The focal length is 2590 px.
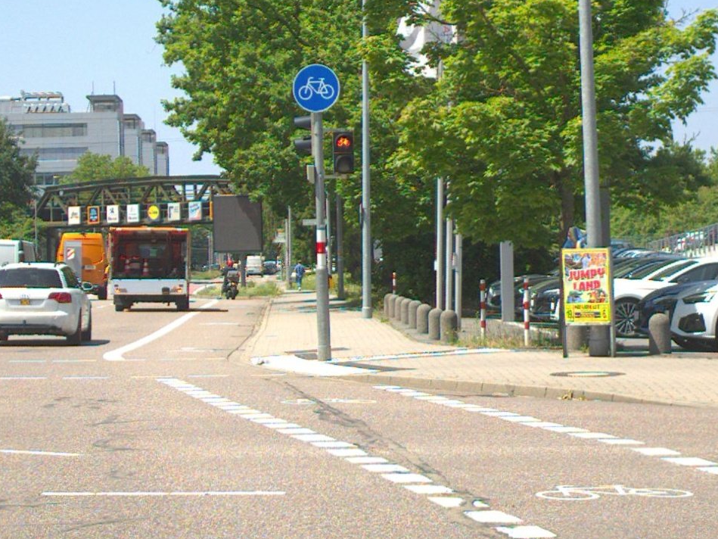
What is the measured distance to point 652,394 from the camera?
2445cm

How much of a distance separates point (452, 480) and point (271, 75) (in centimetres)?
4868

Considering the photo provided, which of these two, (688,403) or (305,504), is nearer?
(305,504)

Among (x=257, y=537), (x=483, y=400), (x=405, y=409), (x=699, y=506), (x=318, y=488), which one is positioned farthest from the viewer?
(x=483, y=400)

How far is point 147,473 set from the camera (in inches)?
646

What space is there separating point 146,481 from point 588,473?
2.75 meters

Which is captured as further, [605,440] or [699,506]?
[605,440]

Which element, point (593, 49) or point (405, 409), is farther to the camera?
point (593, 49)

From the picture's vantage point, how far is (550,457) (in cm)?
1732

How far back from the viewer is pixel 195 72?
215ft

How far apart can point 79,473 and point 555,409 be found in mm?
7368

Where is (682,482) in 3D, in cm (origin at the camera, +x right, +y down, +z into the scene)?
(194, 127, 1561)

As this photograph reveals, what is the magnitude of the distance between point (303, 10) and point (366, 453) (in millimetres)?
48348

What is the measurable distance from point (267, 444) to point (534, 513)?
502cm

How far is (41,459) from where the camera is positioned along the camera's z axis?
17487 mm

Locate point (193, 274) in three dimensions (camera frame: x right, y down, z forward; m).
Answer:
(-4.64, 0.14, 72.62)

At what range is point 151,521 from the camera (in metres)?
13.6

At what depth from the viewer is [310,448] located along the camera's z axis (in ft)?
60.0

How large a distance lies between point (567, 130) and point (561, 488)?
1779 cm

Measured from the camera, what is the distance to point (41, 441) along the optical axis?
19.1m

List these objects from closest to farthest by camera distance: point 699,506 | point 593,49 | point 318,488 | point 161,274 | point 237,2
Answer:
point 699,506 < point 318,488 < point 593,49 < point 237,2 < point 161,274

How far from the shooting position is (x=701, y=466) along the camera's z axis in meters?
16.6

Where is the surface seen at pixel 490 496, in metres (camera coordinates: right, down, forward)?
(0.75, 1.28, 14.72)
